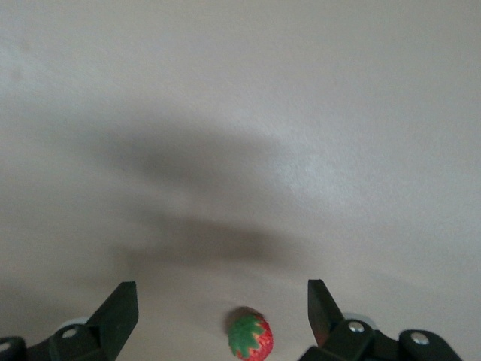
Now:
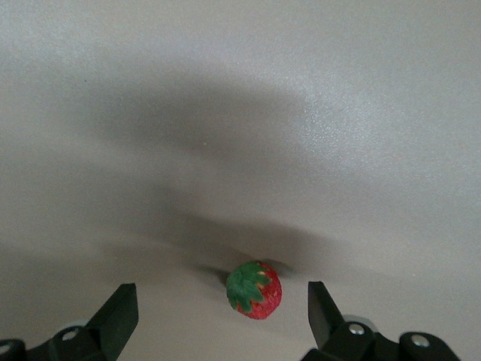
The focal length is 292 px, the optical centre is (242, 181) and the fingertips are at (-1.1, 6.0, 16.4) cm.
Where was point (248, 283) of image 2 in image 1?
[246, 333]
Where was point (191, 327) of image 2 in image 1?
out of view
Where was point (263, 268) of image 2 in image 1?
[258, 320]
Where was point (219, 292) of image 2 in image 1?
[220, 340]
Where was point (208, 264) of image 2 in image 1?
[210, 307]
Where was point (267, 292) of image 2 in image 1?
[261, 341]
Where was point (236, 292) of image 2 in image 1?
[236, 340]
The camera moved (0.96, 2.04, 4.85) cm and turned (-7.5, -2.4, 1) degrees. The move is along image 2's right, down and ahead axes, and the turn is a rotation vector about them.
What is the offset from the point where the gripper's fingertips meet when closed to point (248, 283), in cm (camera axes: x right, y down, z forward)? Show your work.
Same point in image 1: (246, 333)
Lens distortion: small
Without the rotation = (246, 333) rotated by (7.5, 2.4, -1) degrees = (260, 287)
Disparity in x = 260 - 248 = 12 px
Pixels from centre = 260 - 242 = 18 px
Depth = (focal length * move right - pixels from centre * move ahead) / disparity = (292 * 0.96 - 18 * 4.85) / 12 = (280.32 - 87.3) / 12 = 193.02 / 12 = 16.1 cm
Right of the camera = (x - centre x) * depth / focal length = (248 - 242) * 16.1 / 292 = 0.3 cm
Down from the camera = (y - centre y) * depth / focal length = (283 - 181) * 16.1 / 292 = 5.6 cm
Offset = (right, down, depth) - fingertips = (0.3, 5.6, 16.1) - (-1.1, 6.0, 16.4) = (1.4, -0.4, -0.3) cm
Between the fingers? yes
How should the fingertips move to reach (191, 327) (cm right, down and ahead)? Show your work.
Same point in image 1: out of view, so can't triangulate
Depth: about 18.8 cm
Right of the camera = (x - centre x) * depth / focal length = (191 - 242) * 18.8 / 292 = -3.3 cm
Down from the camera = (y - centre y) * depth / focal length = (327 - 181) * 18.8 / 292 = 9.4 cm
Offset = (right, down, depth) - fingertips = (-3.3, 9.4, 18.8) - (-1.1, 6.0, 16.4) = (-2.2, 3.4, 2.4) cm
Between the fingers? no
